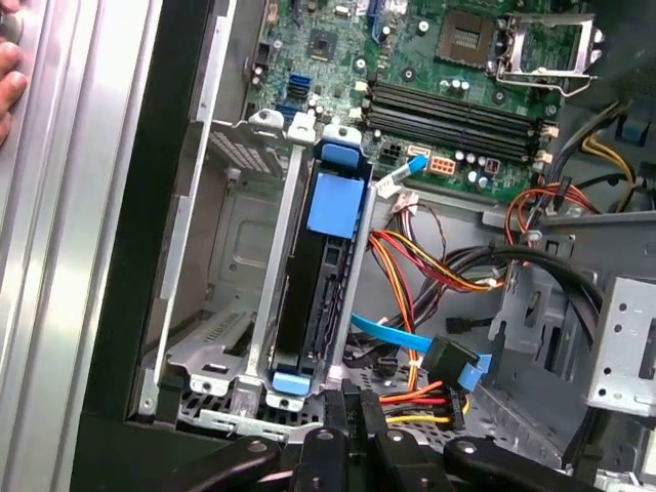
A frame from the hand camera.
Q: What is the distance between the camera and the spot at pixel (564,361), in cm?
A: about 32.1 cm
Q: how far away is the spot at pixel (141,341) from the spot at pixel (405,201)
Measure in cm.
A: about 22.0 cm
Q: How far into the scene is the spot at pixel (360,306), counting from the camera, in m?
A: about 0.339 m
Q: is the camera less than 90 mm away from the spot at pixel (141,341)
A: no
